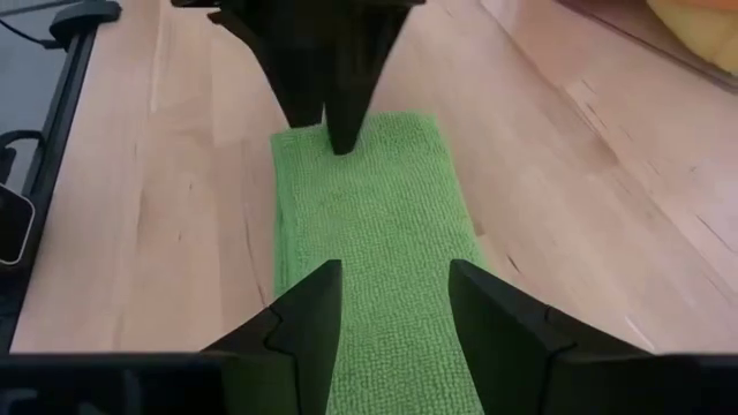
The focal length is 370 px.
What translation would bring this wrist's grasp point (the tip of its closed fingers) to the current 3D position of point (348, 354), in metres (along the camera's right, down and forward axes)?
(-0.019, 0.047, 0.060)

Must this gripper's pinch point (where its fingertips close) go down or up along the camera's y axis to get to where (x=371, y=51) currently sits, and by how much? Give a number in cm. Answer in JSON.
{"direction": "up", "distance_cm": 9.3}

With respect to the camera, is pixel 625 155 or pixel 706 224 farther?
pixel 625 155

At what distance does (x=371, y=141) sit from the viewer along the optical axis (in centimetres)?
24.0

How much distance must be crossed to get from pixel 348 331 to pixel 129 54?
12.02 inches

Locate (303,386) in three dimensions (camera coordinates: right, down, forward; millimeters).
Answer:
(-11, 31, 65)

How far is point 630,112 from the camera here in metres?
0.24

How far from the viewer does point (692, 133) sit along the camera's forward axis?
0.742 feet

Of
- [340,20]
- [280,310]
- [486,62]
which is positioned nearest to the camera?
[280,310]

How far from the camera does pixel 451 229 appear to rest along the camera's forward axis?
20.1 cm

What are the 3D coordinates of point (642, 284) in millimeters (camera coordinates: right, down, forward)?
(131, 36, 177)

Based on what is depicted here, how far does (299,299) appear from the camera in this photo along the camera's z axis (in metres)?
0.08

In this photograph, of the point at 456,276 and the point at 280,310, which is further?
the point at 456,276

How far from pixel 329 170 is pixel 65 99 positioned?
0.23 m

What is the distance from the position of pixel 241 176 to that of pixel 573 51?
10.02 inches

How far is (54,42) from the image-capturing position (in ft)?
1.11

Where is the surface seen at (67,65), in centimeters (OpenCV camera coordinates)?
(-25.5, -12.2, 31.5)

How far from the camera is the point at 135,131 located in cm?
26.2

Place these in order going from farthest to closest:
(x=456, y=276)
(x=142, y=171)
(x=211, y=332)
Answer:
1. (x=142, y=171)
2. (x=211, y=332)
3. (x=456, y=276)

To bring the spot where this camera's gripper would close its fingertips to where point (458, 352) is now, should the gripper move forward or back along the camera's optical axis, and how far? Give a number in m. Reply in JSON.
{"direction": "forward", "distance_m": 0.057}

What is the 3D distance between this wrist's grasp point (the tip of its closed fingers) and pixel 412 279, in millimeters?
80

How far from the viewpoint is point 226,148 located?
0.25 meters

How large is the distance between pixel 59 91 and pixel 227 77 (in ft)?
0.45

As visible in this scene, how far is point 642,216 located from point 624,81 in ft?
0.37

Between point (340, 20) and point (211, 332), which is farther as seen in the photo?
point (211, 332)

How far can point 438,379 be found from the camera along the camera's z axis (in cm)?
16.1

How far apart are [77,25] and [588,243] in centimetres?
44.9
